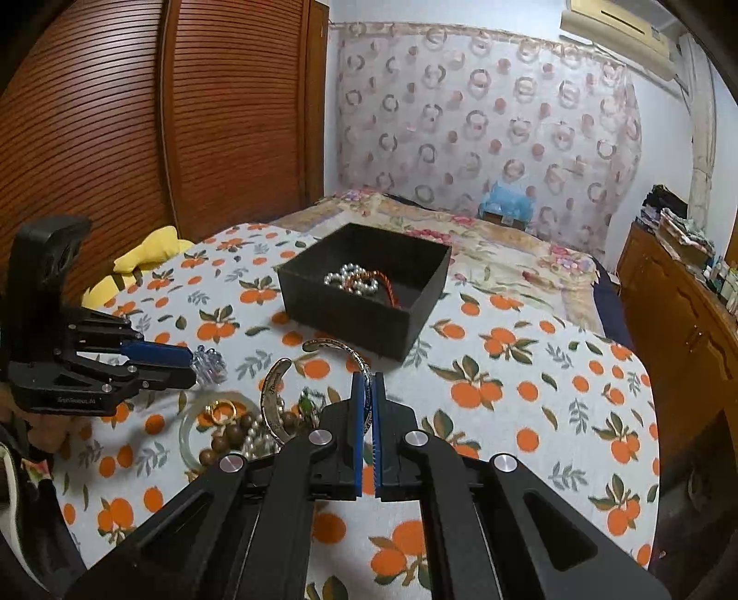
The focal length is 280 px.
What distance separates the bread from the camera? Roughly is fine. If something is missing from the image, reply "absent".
absent
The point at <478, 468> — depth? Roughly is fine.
about 7 centimeters
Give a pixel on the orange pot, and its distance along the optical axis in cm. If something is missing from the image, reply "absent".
absent
